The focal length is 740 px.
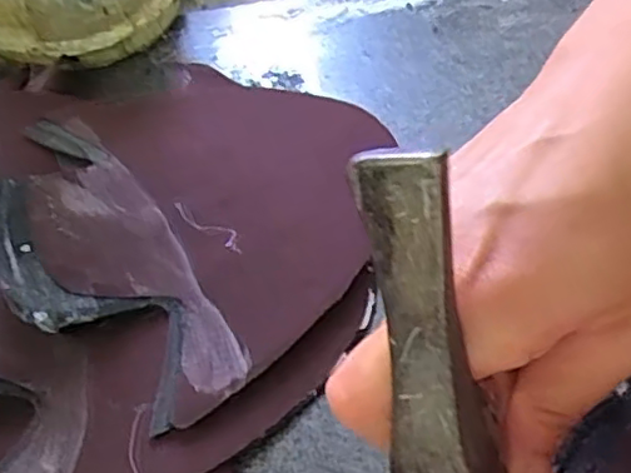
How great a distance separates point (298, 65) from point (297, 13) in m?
0.058

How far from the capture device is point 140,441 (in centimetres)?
27.3

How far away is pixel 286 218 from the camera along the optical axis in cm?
33.2

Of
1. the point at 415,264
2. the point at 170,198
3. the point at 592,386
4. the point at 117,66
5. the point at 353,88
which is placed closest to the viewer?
the point at 415,264

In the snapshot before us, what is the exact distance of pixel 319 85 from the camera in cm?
40.5

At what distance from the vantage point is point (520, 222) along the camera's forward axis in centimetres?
17.5

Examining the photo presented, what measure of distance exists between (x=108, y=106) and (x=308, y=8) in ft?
0.454

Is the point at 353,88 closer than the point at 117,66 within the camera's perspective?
Yes

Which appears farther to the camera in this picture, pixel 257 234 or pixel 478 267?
pixel 257 234

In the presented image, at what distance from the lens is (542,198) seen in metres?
0.176

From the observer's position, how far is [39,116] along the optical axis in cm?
39.9

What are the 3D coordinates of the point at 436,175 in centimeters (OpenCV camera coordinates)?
(2.4, -1.2, 14.9)

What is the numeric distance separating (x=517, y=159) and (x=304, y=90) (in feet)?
0.771

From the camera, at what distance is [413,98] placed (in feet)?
1.257

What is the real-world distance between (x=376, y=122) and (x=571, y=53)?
16.7 centimetres

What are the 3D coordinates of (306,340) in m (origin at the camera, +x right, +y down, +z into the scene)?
(-0.004, 0.040, 0.287)

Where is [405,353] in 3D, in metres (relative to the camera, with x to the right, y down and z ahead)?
(0.020, 0.026, 0.167)

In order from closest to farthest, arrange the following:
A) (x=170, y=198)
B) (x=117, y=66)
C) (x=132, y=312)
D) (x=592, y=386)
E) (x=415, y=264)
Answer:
(x=415, y=264) → (x=592, y=386) → (x=132, y=312) → (x=170, y=198) → (x=117, y=66)

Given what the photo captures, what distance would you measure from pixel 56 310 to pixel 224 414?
3.17 inches

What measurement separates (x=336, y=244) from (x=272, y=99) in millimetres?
119

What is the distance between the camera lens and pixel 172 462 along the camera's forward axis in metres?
0.266

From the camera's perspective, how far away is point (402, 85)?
0.392 meters

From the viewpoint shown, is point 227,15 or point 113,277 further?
point 227,15
